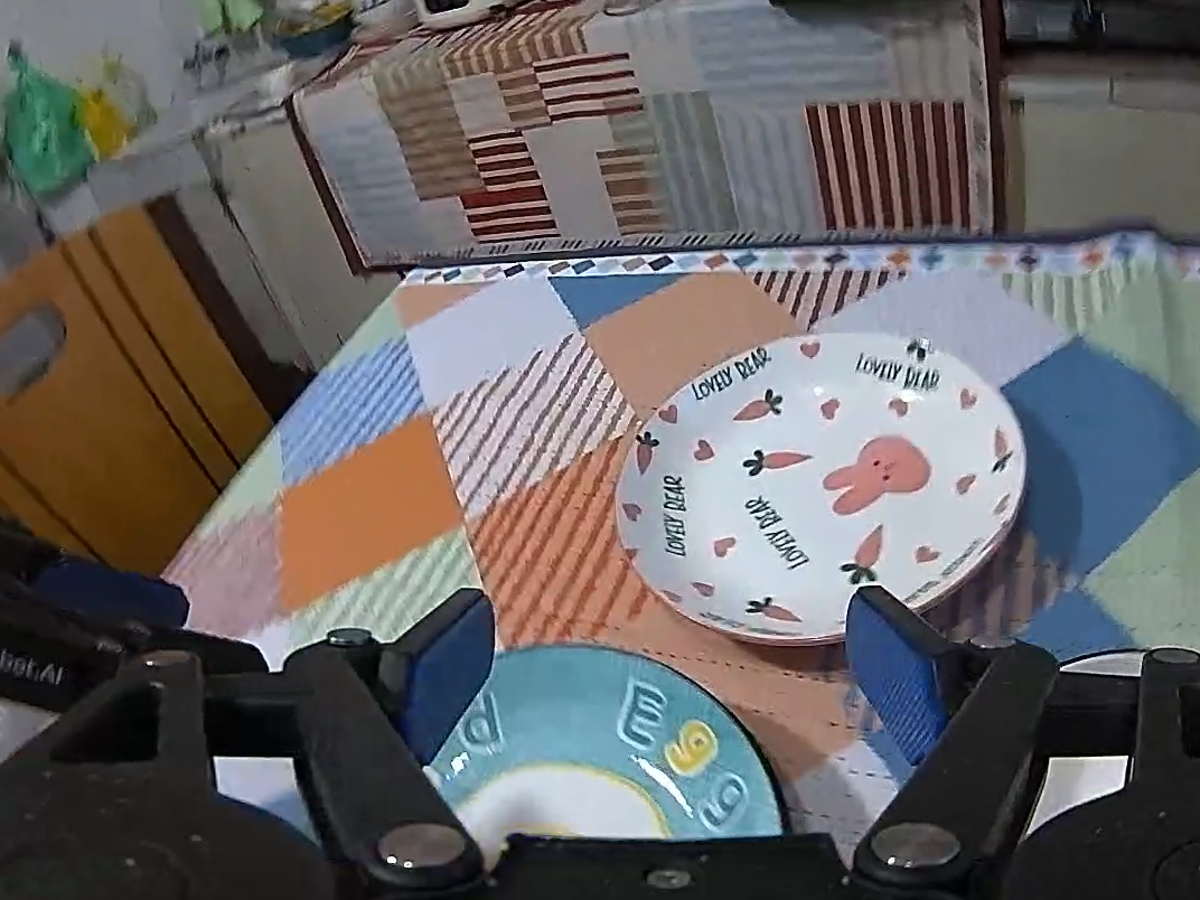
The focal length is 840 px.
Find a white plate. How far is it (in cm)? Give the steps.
Location: (811, 471)
Edges: (629, 557), (1011, 412)
Apparent size = sqrt((1011 - 629)^2 + (557 - 412)^2) = 409 px
Physical size: about 19.8 cm
Distance = focal length * physical size / apparent size = 840 * 19.8 / 409 = 40.7 cm
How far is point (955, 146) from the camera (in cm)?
117.4
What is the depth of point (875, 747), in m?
0.314
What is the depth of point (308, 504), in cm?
53.3
